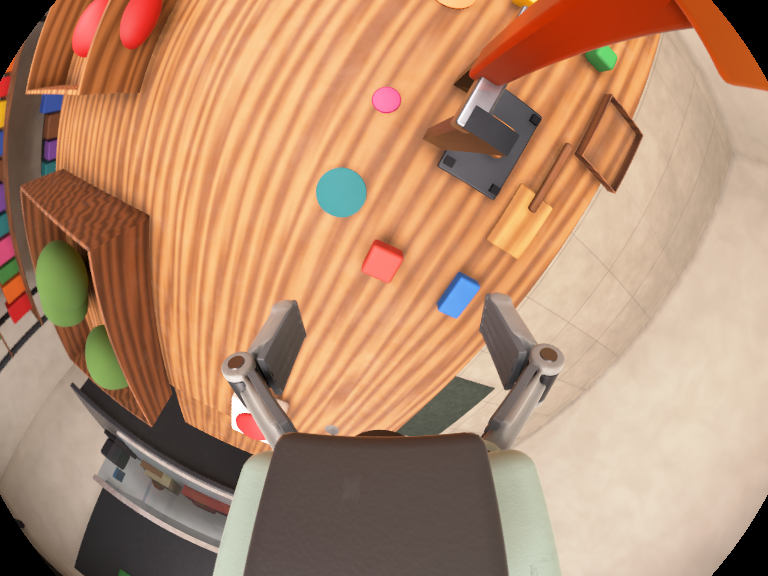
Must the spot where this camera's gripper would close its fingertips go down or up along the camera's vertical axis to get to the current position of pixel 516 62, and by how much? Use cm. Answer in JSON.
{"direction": "up", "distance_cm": 13.3}

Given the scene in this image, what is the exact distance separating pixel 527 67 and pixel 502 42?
1.9 centimetres

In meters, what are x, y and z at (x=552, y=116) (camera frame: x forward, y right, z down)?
(0.337, 0.307, -0.312)

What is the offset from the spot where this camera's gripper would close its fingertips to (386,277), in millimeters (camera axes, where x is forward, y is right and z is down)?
(340, 1, -33)

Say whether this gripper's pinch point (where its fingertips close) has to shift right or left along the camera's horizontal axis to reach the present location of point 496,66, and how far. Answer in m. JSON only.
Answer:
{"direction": "right", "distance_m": 0.063}

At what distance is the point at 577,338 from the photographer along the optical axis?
1688 mm

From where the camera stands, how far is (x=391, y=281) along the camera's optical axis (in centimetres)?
52.3

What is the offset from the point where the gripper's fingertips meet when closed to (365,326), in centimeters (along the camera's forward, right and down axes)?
(44.8, -4.5, 7.2)

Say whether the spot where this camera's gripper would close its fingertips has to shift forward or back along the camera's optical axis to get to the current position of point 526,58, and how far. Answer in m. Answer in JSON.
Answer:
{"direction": "back", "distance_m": 0.055}

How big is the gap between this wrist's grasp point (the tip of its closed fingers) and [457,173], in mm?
356

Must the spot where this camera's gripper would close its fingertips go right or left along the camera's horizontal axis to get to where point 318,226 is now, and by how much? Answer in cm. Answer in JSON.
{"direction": "left", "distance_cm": 12.5}

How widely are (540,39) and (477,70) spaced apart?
79mm

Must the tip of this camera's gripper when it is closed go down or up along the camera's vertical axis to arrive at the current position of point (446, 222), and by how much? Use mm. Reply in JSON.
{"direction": "up", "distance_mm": 133}

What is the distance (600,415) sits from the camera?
174.7 centimetres

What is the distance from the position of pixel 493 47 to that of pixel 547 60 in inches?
1.79

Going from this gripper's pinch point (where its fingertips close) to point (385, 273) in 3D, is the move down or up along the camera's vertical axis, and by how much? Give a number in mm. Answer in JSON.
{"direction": "up", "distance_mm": 40}

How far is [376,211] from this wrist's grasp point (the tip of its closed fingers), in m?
0.351

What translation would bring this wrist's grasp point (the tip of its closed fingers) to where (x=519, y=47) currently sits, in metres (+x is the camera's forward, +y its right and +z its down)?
(-0.061, 0.060, -0.128)

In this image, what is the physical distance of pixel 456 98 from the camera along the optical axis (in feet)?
1.128

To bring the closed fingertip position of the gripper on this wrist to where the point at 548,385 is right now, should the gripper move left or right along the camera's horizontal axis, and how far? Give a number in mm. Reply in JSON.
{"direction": "right", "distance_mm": 60}
